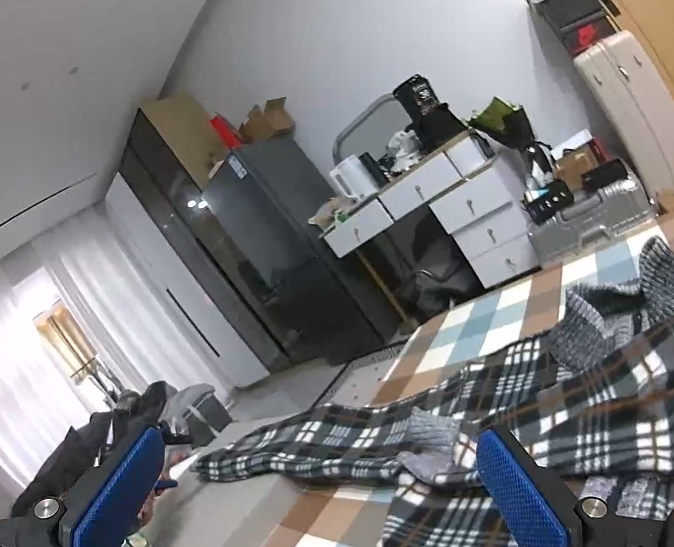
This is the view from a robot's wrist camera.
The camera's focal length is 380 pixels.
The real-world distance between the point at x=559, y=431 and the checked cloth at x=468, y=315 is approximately 428 mm.
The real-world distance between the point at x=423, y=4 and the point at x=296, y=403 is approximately 2319 mm.
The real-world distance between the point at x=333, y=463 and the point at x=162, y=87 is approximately 2920 mm.
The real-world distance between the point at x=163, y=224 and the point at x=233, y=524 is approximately 2705 mm.
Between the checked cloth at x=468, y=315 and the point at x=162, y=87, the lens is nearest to the checked cloth at x=468, y=315.
